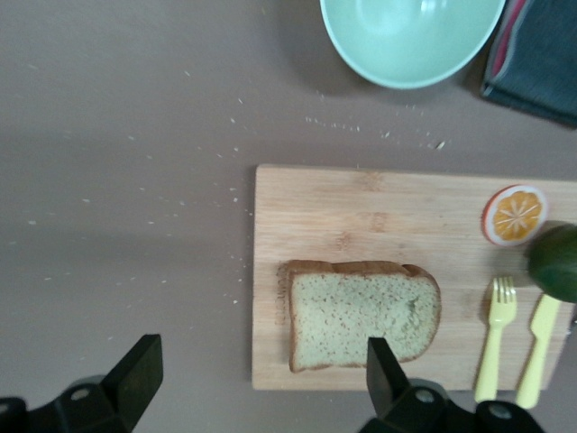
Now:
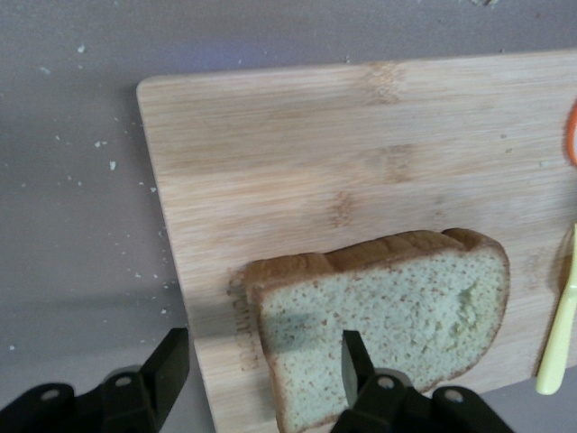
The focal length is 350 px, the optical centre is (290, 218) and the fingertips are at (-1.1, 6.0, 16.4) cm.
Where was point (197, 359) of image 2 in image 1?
[252, 310]
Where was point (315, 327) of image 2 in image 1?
[319, 302]
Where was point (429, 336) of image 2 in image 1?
[387, 326]
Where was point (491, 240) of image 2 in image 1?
[428, 273]
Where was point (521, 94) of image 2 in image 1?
[451, 196]
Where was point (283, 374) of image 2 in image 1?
[298, 326]
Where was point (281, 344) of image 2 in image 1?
[300, 307]
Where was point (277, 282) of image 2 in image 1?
[302, 271]
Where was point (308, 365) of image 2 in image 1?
[312, 325]
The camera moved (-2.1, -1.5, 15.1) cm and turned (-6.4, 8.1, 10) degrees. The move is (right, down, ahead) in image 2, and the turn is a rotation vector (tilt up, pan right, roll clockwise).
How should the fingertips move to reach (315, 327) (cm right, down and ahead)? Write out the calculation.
Same point in image 1: (319, 302)
Lens distortion: small
Corrected for the turn = (319, 302) rotated by (6.4, -8.1, -10) degrees = (280, 260)
Disparity in y = 260 - 327 = -67 px
Pixels from centre = 260 - 218 = 42 px
Depth = (focal length · move down - pixels from centre · move ahead) / disparity = (350 · (-1.5) - 42 · 15.1) / (-67) = (-525 - 634.2) / (-67) = -1159.2 / (-67) = 17.3 cm
Right of the camera = (x - centre x) · depth / focal length = (315 - 290) · 17.3 / 350 = 1.2 cm
Down from the camera = (y - centre y) · depth / focal length = (327 - 218) · 17.3 / 350 = 5.4 cm
Offset = (right, down, depth) - fingertips = (1.2, 5.4, 17.3) - (-1.1, 6.0, 16.4) = (2.3, -0.6, 0.9) cm
Would the fingertips close on that exact spot? maybe
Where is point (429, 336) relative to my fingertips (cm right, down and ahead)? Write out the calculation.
Same point in image 1: (387, 326)
Lens distortion: small
Corrected for the turn = (387, 326) rotated by (6.4, -8.1, -10) degrees = (347, 269)
Disparity in x = 347 - 429 = -82 px
Pixels from centre = 347 - 290 = 57 px
Depth = (focal length · move right - pixels from centre · move ahead) / disparity = (350 · (-2.1) - 57 · 15.1) / (-82) = (-735 - 860.7) / (-82) = -1595.7 / (-82) = 19.5 cm
Right of the camera = (x - centre x) · depth / focal length = (429 - 290) · 19.5 / 350 = 7.7 cm
Down from the camera = (y - centre y) · depth / focal length = (336 - 218) · 19.5 / 350 = 6.6 cm
Offset = (right, down, depth) - fingertips = (7.7, 6.6, 19.5) - (-1.1, 6.0, 16.4) = (8.8, 0.6, 3.1) cm
Would the fingertips close on that exact spot? no
